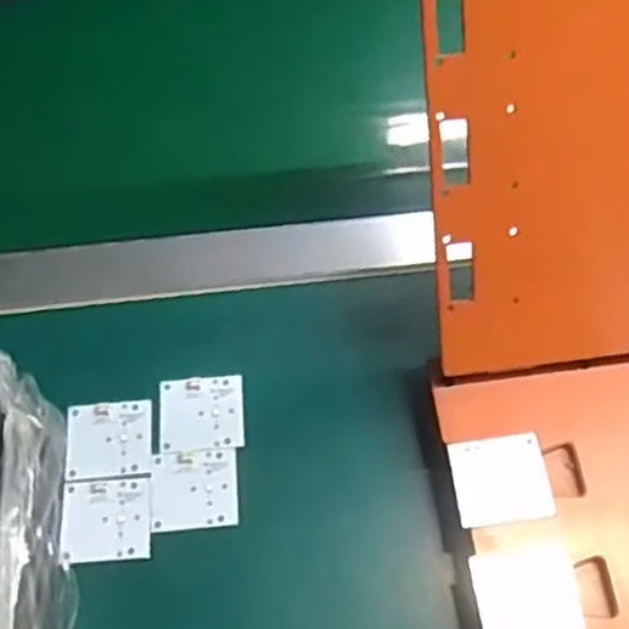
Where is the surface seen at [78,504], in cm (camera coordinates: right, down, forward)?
(-12.8, 10.3, 45.1)

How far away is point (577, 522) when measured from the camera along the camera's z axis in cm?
40.5

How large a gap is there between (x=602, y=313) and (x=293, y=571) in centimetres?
21.4

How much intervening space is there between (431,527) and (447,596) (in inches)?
1.46

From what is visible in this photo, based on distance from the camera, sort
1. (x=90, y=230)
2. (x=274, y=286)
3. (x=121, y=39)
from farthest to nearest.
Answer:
(x=90, y=230) → (x=121, y=39) → (x=274, y=286)

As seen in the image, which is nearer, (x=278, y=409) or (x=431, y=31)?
(x=431, y=31)

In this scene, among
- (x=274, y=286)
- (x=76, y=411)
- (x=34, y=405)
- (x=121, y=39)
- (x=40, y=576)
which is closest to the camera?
(x=40, y=576)

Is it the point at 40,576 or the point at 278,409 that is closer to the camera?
the point at 40,576

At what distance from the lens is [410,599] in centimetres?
42.6

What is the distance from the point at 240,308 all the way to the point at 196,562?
16.0cm

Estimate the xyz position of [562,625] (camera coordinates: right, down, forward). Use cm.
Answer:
(11.8, 14.8, 38.0)

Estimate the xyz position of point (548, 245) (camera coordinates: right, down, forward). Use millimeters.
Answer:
(118, -35, 412)

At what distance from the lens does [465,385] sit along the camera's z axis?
443mm

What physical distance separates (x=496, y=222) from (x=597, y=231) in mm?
54

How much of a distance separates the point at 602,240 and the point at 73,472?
31.0 centimetres

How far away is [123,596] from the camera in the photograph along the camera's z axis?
0.43 meters

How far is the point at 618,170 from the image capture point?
0.40 m

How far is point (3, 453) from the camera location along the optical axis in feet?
1.27

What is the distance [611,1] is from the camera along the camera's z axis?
1.228ft

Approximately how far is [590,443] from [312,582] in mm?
165

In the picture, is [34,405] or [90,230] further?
[90,230]

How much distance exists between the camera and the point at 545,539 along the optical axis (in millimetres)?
400

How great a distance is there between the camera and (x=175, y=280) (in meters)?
0.54
